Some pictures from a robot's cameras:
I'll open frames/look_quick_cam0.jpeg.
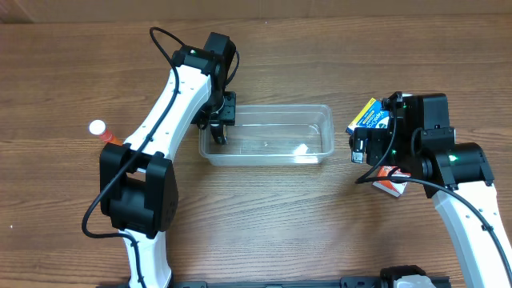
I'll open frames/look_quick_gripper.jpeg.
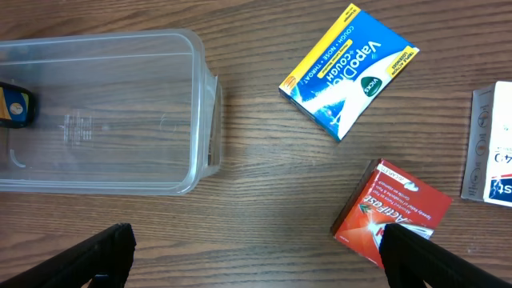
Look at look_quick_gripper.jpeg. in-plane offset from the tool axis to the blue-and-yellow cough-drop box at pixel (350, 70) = 9 centimeters right, then 3 centimeters up.
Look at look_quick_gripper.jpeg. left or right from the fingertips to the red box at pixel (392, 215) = Right.
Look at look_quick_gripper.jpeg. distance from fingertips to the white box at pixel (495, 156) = 24 centimeters.
